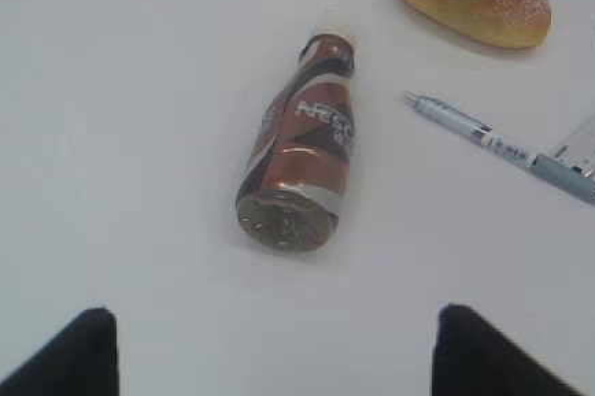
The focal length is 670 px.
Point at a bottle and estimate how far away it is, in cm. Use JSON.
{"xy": [291, 193], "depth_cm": 35.2}
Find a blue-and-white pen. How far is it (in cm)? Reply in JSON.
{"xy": [528, 159], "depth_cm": 42.4}
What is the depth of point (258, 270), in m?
0.388
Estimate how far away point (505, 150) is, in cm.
43.1
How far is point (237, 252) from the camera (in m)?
0.396
